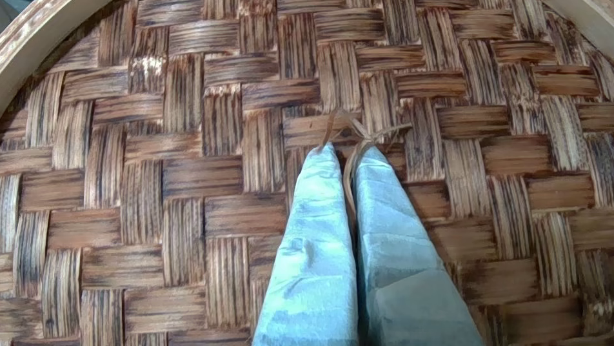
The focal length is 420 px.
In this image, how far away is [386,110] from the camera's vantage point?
161mm

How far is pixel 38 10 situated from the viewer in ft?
0.520

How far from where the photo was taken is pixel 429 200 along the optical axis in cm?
15.8

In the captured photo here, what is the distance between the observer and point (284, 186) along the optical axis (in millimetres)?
156

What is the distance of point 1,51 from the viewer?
0.497 feet

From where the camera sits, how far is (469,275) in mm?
153

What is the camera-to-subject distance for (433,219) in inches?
6.20

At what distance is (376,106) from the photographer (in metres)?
0.161
